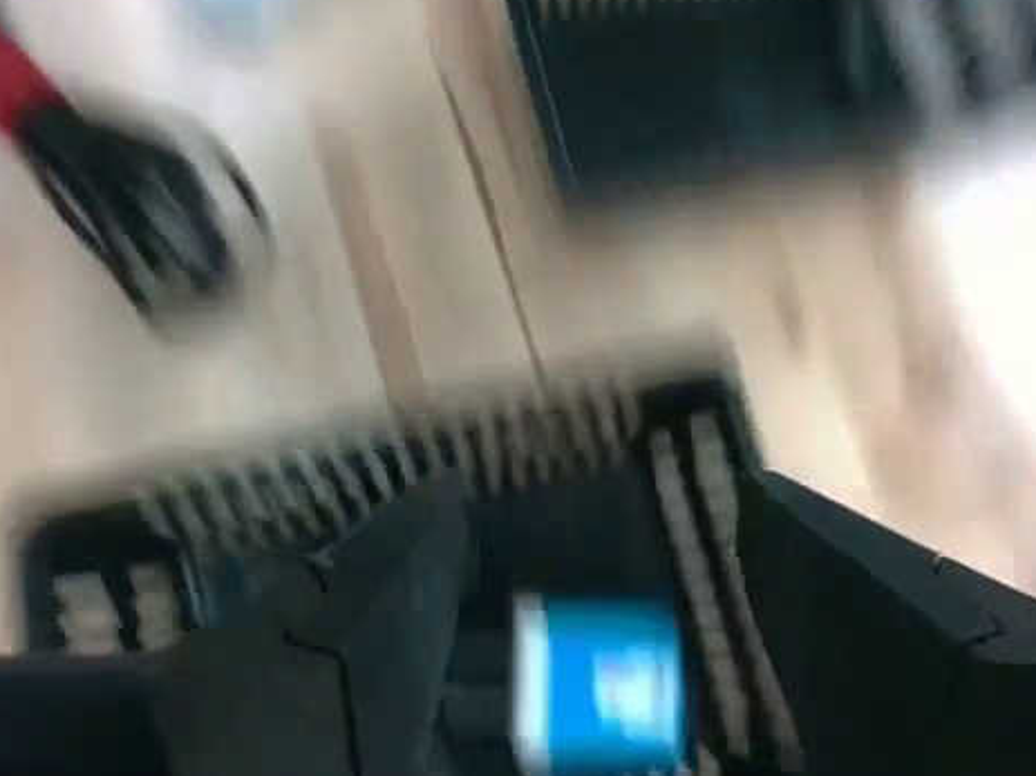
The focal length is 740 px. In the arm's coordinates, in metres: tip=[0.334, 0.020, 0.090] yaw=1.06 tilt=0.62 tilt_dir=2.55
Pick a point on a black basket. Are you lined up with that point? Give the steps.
Black basket: at (596, 464)
Going straight down, the gripper lands at: (563, 543)
Offset right in the image: about 0.010 m
Offset up in the image: about 0.023 m
Image right, in the arm's axes = (cos(yaw), sin(yaw)) = (cos(1.06), sin(1.06)) = (0.489, 0.872)
Image up, in the arm's axes = (-sin(yaw), cos(yaw)) = (-0.872, 0.489)
Move = offset right * image right + offset up * image up = 0.010 * (0.489, 0.872) + 0.023 * (-0.872, 0.489) = (-0.015, 0.020) m
New position = tip + move = (0.334, 0.020) + (-0.015, 0.020) = (0.319, 0.040) m
Length of the move = sqrt((-0.015)^2 + 0.020^2) = 0.025 m
Lined up (within 0.02 m)? 0.025 >= 0.02, so no
